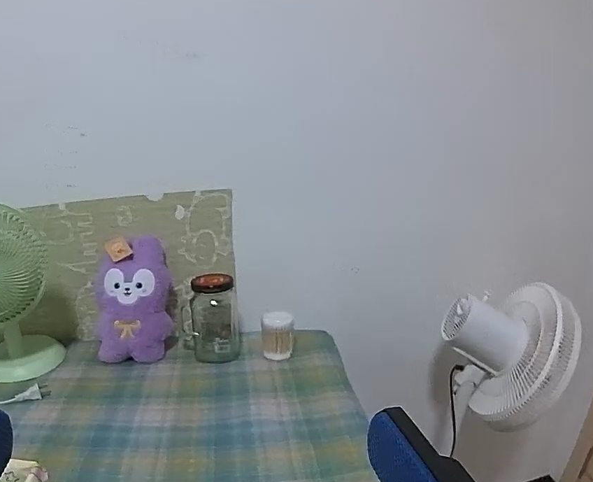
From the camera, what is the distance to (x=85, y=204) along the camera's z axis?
28.34 inches

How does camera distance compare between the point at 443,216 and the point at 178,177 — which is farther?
the point at 443,216

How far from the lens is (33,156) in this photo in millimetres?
680

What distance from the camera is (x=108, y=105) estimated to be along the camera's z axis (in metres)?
0.69

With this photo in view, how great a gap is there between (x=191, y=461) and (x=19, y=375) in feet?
1.25

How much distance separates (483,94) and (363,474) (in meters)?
0.75

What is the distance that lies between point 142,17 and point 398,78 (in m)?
0.48

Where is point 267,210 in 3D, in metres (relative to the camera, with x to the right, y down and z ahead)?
(-0.052, -0.054, 0.783)

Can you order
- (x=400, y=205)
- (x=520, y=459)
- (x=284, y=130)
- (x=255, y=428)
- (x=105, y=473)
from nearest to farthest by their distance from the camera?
(x=105, y=473)
(x=255, y=428)
(x=284, y=130)
(x=400, y=205)
(x=520, y=459)

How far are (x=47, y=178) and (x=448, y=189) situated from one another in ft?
2.54

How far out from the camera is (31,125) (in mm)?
668

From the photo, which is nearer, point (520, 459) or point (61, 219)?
point (61, 219)

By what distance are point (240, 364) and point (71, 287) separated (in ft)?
1.19

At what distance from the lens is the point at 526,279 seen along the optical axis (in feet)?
3.00

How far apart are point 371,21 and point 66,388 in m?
0.85

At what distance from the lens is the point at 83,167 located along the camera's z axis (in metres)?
0.70

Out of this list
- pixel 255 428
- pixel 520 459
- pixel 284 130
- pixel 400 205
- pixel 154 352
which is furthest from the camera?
pixel 520 459

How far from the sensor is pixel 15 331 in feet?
2.08

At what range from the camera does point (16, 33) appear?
62.3 centimetres

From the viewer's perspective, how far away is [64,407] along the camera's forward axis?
1.752 ft

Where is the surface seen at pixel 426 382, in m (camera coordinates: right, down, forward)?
(0.308, 0.306, 0.917)

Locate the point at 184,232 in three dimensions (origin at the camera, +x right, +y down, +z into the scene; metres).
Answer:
(-0.201, -0.016, 0.764)
